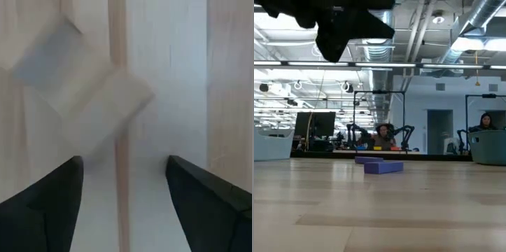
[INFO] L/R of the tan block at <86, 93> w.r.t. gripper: Left.
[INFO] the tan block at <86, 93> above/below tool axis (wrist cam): 3.3 cm up.
